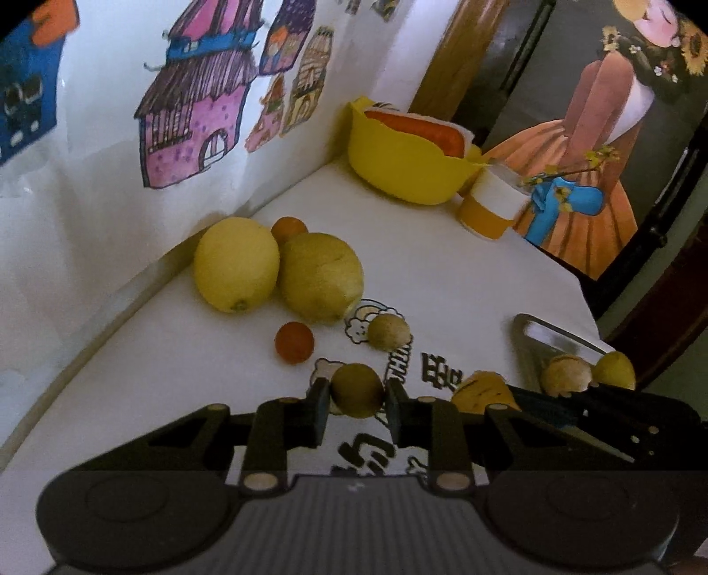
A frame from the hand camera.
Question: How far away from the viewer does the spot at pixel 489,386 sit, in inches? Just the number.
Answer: 6.5

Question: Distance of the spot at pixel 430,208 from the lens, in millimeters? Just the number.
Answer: 459

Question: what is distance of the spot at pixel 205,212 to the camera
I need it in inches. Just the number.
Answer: 7.4

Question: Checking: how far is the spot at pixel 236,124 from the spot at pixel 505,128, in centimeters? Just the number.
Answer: 72.8

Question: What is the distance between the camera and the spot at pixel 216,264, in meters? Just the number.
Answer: 0.174

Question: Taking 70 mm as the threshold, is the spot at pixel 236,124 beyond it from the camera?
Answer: yes

